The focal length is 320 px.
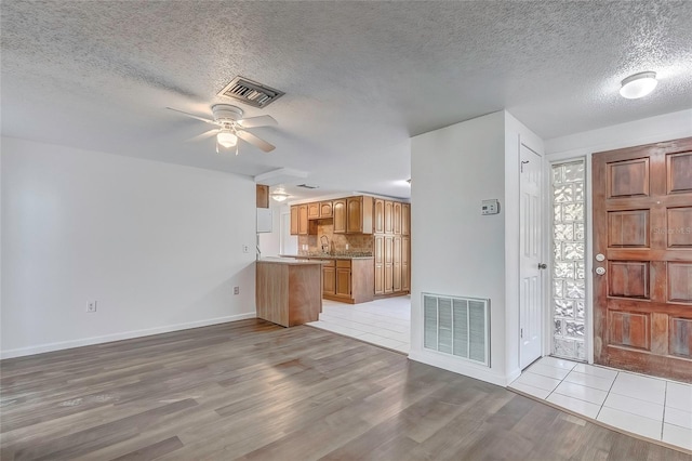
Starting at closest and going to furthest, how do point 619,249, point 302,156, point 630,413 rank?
point 630,413 < point 619,249 < point 302,156

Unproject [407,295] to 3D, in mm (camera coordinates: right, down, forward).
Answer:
(1449, 1552, 7625)

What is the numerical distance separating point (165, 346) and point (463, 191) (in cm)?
369

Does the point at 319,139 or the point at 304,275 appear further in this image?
the point at 304,275

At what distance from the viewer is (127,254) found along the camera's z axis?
4.12m

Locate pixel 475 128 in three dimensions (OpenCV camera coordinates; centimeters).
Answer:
(115, -91, 286)

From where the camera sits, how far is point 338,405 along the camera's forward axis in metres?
2.35

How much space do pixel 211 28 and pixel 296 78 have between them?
24.6 inches

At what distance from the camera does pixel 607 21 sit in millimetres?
1615

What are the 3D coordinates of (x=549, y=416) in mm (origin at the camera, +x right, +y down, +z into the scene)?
(1391, 1265, 2193)

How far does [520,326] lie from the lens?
2889mm

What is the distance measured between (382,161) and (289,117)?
1846mm

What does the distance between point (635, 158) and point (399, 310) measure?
3.95 metres

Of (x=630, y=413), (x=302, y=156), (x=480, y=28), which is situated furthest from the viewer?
(x=302, y=156)

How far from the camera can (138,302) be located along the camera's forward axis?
418 centimetres

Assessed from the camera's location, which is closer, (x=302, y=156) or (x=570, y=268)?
(x=570, y=268)

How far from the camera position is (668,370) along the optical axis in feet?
9.03

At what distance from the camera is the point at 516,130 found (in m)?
2.88

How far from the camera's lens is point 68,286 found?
12.2ft

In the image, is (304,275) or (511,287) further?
(304,275)

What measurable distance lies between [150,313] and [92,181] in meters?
1.80

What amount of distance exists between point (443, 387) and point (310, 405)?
1.09m

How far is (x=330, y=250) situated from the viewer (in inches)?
316
